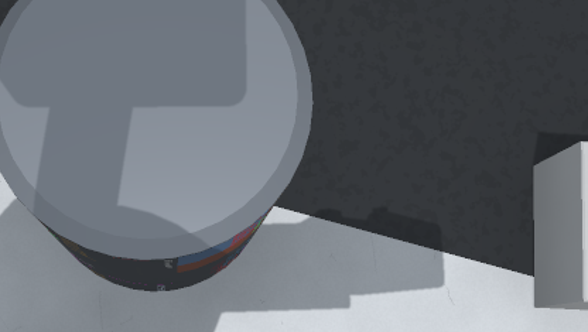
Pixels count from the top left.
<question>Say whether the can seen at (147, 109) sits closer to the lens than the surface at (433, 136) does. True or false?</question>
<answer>True.</answer>
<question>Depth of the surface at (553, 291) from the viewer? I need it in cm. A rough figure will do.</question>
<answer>About 30 cm.</answer>
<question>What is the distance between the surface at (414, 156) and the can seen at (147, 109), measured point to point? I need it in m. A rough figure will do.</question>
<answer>About 0.14 m.</answer>
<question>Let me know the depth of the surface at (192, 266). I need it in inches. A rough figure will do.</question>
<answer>About 9 in.</answer>
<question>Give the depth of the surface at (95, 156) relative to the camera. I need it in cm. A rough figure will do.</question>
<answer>About 19 cm.</answer>
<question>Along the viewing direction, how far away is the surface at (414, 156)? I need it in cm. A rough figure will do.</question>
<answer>About 32 cm.</answer>
